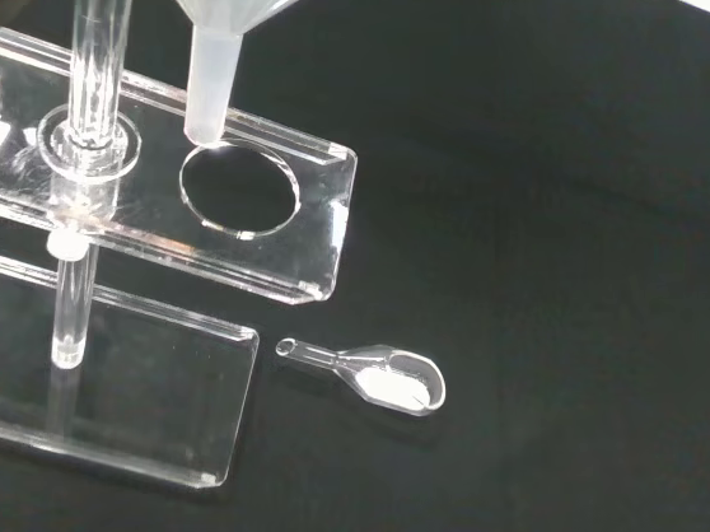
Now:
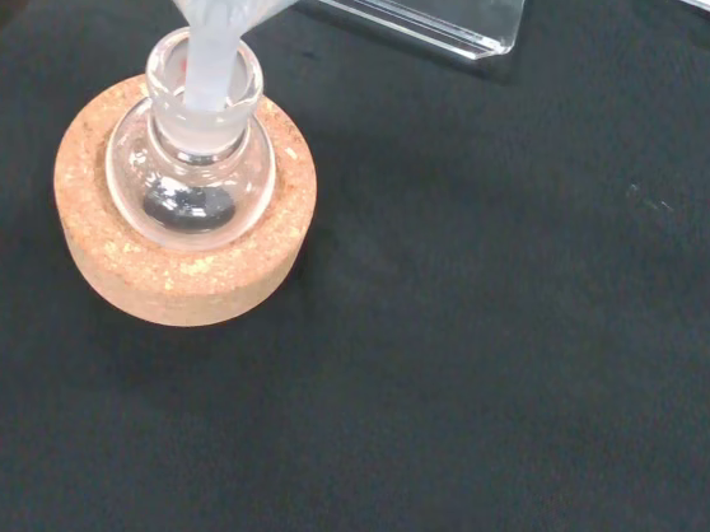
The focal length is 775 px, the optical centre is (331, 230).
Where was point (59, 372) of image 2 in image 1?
out of view
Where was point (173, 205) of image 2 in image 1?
out of view
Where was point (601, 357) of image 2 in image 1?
out of view
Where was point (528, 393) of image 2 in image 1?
out of view
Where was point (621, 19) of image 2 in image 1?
[320, 427]
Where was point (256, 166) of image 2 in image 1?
out of view
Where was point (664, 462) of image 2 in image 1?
out of view
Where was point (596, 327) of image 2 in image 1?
out of view
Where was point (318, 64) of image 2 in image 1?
[65, 522]
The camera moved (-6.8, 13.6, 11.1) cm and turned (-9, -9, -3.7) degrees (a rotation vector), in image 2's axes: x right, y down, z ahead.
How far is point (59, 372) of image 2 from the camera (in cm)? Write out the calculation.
Match in image 1: out of view, so can't triangulate
Depth by eye ≈ 23.2 cm
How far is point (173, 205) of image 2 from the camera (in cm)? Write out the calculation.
Match in image 1: out of view, so can't triangulate
Depth by eye ≈ 22.4 cm
